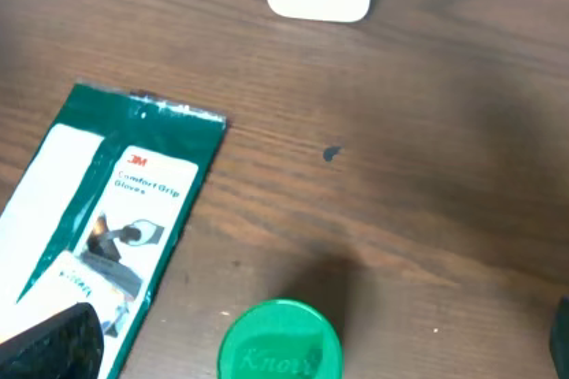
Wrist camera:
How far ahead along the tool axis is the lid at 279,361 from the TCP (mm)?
95 millimeters

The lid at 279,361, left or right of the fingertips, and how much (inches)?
0.8 inches left

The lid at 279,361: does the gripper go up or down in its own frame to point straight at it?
down

